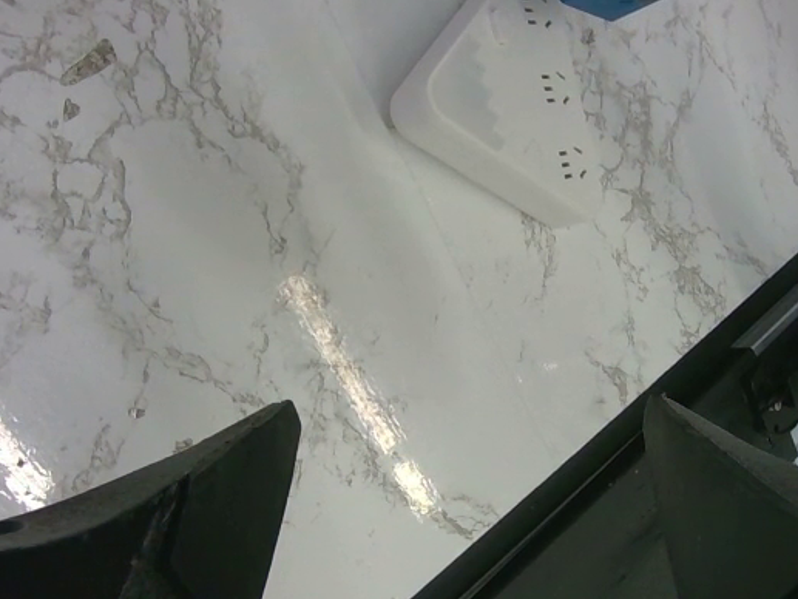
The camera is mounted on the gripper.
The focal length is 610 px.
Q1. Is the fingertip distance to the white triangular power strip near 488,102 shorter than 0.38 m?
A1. yes

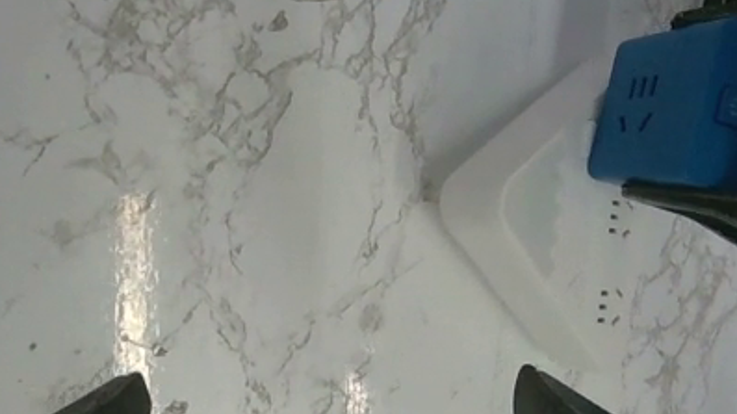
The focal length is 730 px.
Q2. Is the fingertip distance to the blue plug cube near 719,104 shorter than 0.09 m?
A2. no

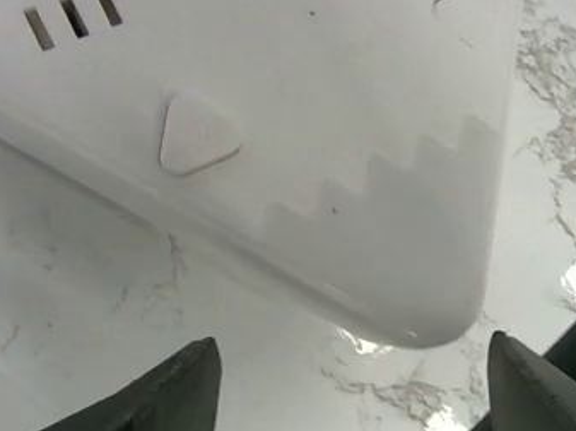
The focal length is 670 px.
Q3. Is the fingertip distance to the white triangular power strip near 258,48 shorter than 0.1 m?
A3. yes

